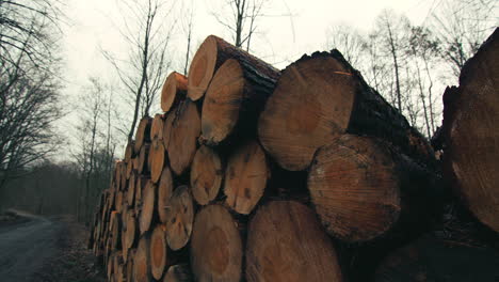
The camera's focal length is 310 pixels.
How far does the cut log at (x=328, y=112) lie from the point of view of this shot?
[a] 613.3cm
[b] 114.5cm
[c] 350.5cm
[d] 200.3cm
b

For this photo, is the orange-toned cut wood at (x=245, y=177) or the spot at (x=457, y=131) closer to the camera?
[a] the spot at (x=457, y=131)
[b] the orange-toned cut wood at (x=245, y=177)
a

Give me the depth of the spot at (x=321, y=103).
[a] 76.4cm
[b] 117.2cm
b

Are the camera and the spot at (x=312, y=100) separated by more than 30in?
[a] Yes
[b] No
a

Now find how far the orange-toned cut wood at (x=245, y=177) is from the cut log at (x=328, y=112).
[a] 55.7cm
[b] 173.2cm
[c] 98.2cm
a

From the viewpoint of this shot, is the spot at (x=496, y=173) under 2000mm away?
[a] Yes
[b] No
a

